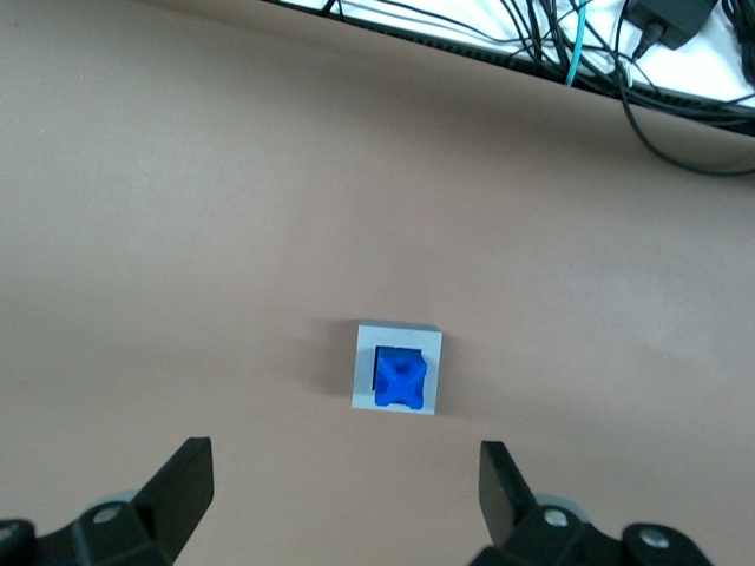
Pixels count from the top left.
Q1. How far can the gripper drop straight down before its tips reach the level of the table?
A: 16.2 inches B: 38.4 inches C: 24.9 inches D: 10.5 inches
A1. A

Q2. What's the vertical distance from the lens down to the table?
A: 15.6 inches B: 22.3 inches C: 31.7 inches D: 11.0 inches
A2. B

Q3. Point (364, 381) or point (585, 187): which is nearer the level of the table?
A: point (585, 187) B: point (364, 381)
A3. A

